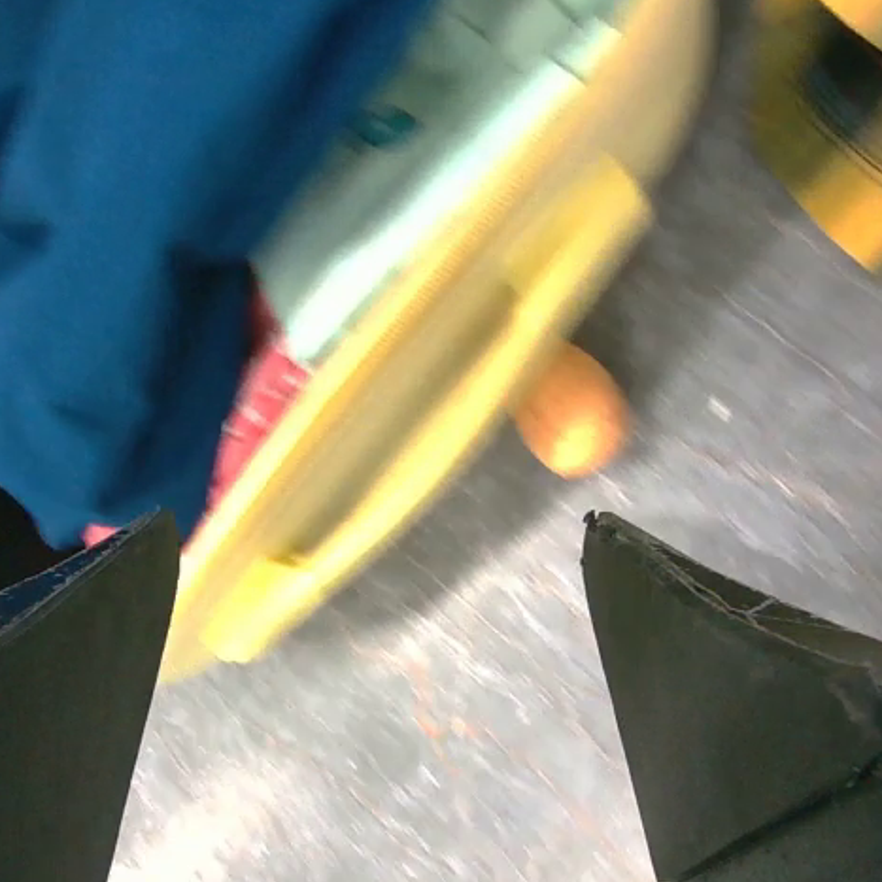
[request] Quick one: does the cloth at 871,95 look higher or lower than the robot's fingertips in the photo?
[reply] Higher.
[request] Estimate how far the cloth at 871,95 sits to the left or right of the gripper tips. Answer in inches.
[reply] 6.7 right
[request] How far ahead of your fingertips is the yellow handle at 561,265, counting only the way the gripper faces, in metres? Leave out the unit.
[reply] 0.100
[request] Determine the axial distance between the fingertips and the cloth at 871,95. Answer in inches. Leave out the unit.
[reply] 6.7
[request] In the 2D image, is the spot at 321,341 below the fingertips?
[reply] No.
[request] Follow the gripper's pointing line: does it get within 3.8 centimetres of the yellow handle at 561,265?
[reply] No.
